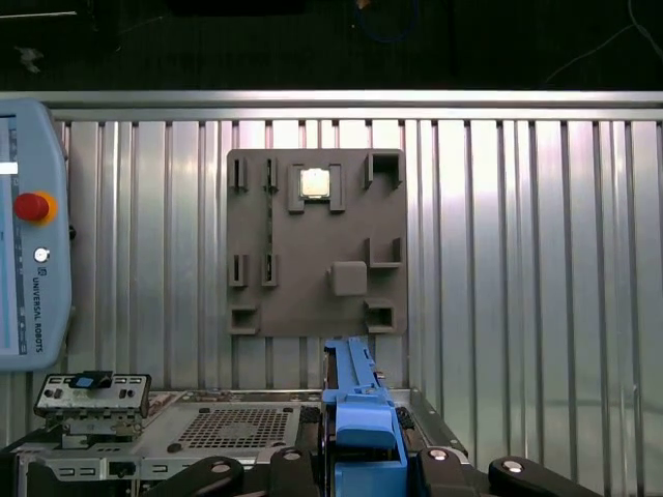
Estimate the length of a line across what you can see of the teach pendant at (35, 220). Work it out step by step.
Real span ≈ 29.0 cm
Edge pixels: (35, 100), (35, 370)
Span in the image = 370 − 100 = 270 px
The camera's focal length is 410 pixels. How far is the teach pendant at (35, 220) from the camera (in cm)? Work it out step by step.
Depth = focal length × real span ÷ span in the image = 410 × 29.0 ÷ 270 = 44.0 cm
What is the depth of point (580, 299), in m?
0.49
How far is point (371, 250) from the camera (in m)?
0.44
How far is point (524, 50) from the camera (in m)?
1.34
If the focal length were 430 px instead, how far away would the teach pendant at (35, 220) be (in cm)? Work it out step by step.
Depth = focal length × real span ÷ span in the image = 430 × 29.0 ÷ 270 = 46.2 cm
